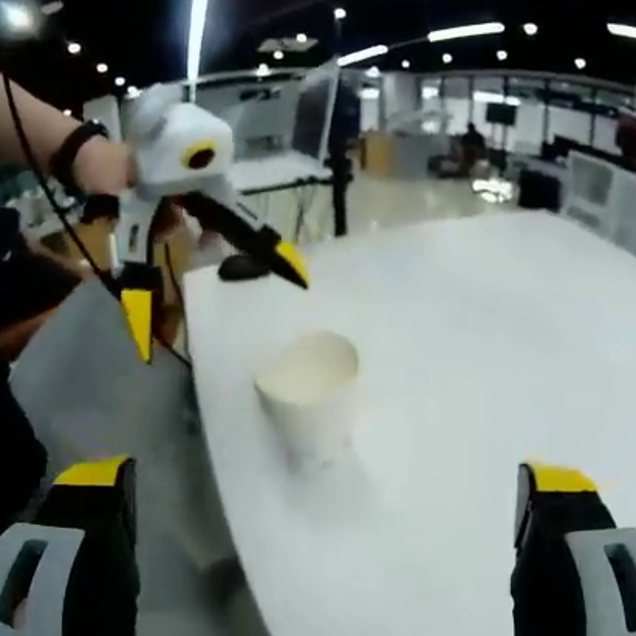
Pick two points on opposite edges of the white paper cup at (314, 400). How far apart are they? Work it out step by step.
Real size ≈ 6.2 cm
Edge pixels: (272, 423), (357, 377)
Apparent size = sqrt((357 - 272)^2 + (423 - 377)^2) = 97 px
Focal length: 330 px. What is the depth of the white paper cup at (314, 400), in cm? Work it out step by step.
Depth = focal length * real size / apparent size = 330 * 6.2 / 97 = 21.1 cm
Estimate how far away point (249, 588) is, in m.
0.17
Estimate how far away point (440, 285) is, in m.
0.52
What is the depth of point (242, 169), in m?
0.76
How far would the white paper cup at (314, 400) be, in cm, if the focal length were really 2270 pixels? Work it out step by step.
Depth = focal length * real size / apparent size = 2270 * 6.2 / 97 = 145.1 cm
